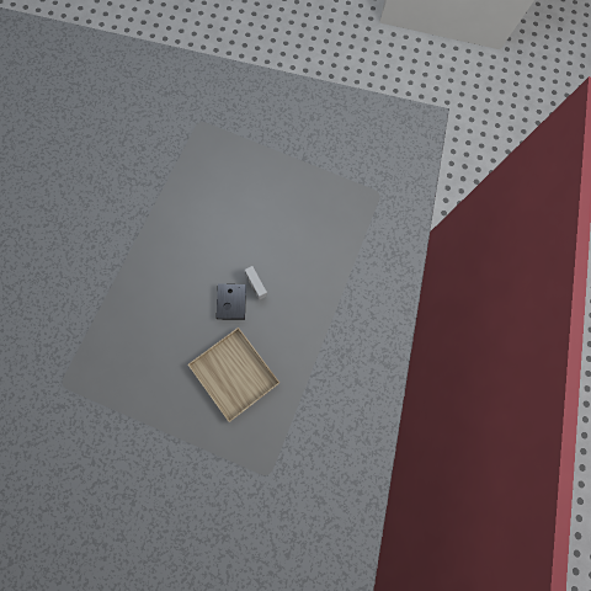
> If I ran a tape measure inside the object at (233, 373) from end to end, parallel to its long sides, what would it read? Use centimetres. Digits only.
11
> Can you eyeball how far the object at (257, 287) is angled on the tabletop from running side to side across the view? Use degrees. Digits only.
61
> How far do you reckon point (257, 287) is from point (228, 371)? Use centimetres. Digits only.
15
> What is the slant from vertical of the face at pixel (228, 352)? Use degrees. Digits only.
90
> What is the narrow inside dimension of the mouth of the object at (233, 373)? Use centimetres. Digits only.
10
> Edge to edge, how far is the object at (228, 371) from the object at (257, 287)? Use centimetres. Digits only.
6
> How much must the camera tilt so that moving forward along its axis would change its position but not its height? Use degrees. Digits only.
76
